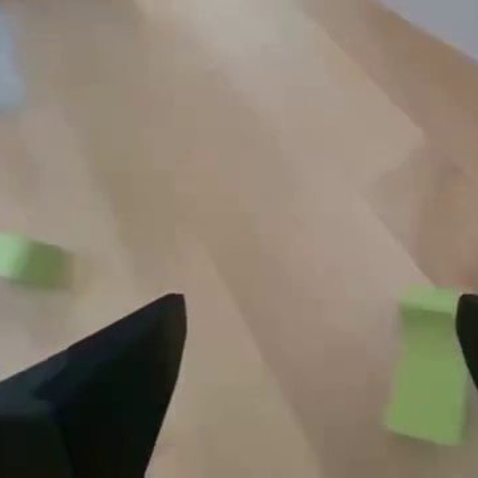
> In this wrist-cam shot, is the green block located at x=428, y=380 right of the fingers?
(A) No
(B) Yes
(B)
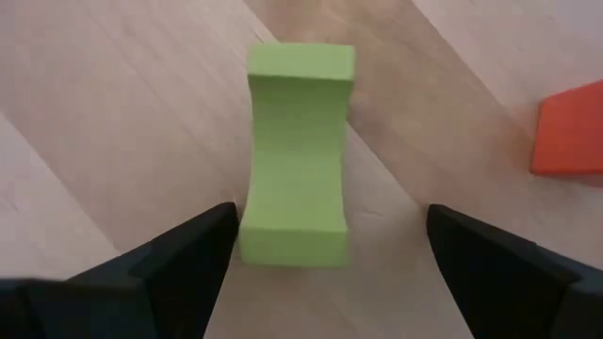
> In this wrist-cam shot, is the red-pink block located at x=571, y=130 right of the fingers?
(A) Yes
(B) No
(A)
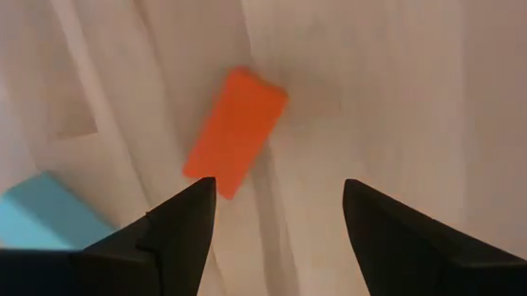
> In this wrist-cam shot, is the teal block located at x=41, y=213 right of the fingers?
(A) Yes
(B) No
(B)
